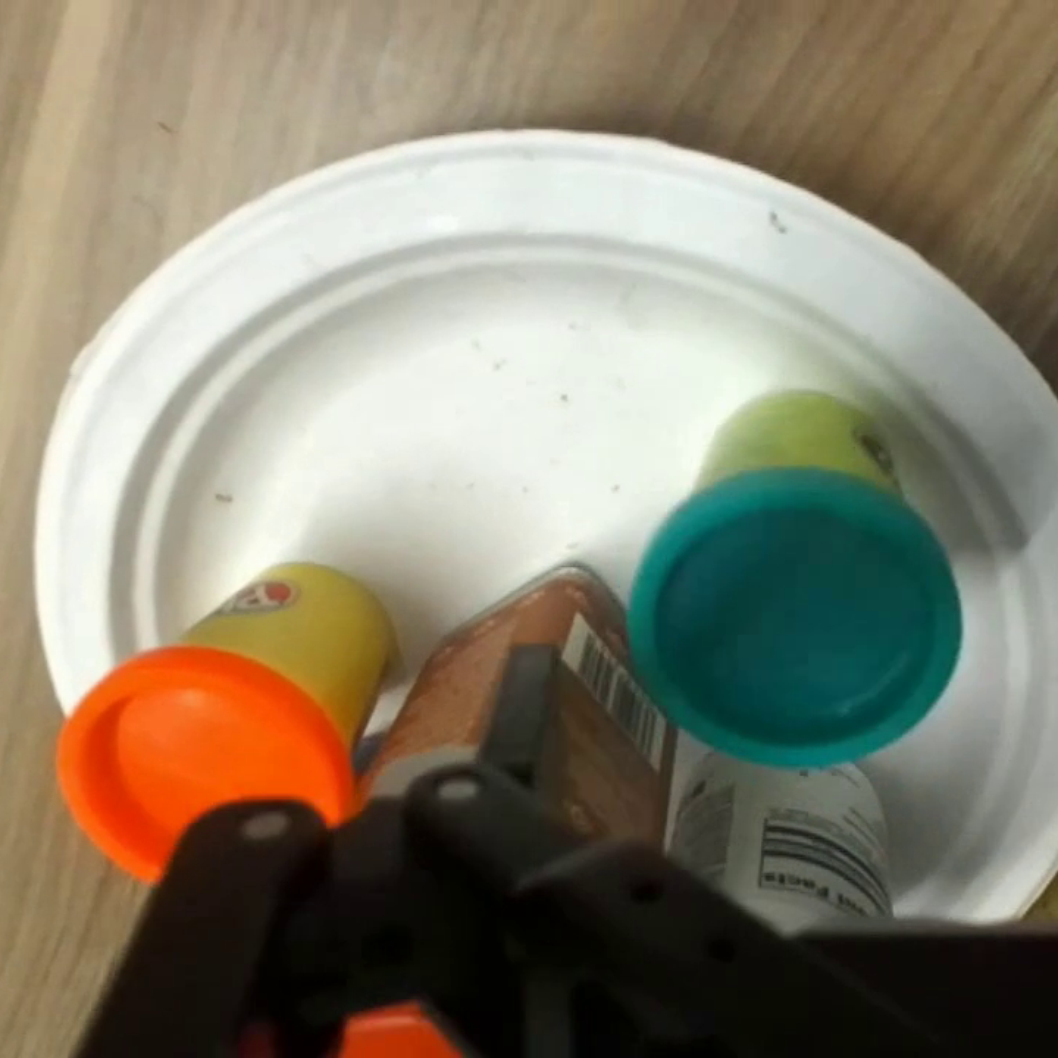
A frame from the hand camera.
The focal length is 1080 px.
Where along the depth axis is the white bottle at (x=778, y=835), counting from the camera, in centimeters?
Roughly 20.6 centimeters.

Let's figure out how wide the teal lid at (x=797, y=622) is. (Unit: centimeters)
Maybe 4.9 centimeters.

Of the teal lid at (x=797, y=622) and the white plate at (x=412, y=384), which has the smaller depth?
Looks like the teal lid.

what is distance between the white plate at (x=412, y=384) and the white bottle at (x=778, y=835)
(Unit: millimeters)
Just about 113 millimeters.

